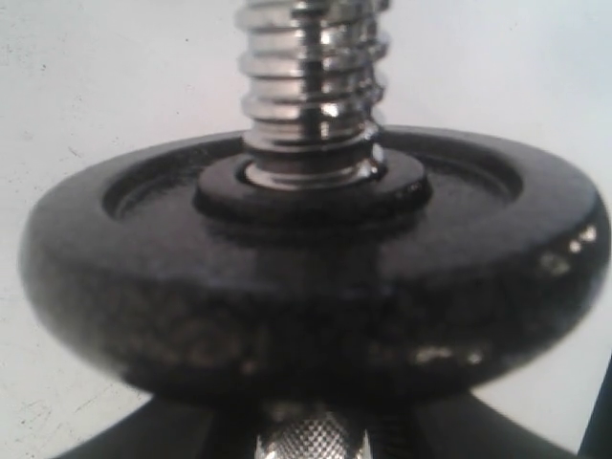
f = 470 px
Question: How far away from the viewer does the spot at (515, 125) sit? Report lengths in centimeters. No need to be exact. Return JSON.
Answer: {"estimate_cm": 24}

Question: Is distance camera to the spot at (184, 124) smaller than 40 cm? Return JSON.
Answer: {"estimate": true}

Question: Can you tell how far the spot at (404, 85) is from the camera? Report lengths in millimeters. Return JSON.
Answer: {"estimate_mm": 209}

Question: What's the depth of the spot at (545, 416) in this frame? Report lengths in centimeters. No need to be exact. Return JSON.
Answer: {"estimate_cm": 24}

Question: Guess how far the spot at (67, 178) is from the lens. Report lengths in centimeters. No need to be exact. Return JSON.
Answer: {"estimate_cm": 15}

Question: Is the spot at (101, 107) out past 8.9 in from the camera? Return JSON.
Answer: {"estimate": false}

